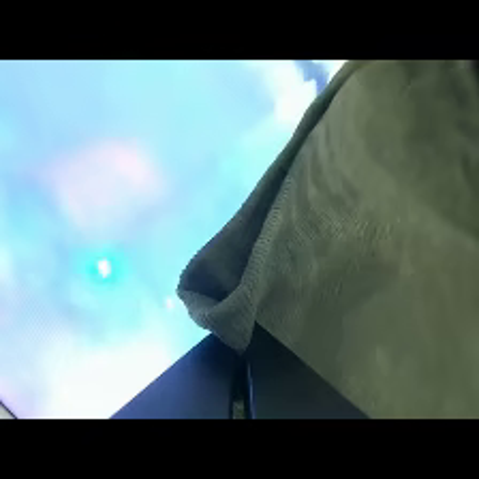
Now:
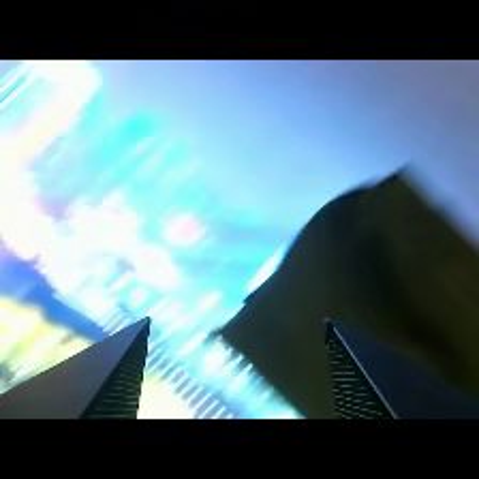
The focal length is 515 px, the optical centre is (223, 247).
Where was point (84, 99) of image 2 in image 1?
out of view
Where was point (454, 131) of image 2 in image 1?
out of view
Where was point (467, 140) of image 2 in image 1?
out of view
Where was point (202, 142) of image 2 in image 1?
out of view
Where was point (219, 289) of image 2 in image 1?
out of view
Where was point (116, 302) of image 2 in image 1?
out of view
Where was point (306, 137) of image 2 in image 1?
out of view
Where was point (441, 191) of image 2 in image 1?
out of view
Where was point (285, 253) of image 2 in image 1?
out of view
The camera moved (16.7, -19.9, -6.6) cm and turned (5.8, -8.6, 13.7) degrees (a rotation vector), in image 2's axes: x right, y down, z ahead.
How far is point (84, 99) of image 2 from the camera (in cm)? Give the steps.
In image 1: out of view, so can't triangulate
Depth: about 36.2 cm
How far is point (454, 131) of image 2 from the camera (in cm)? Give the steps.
In image 1: out of view, so can't triangulate
Depth: about 40.9 cm
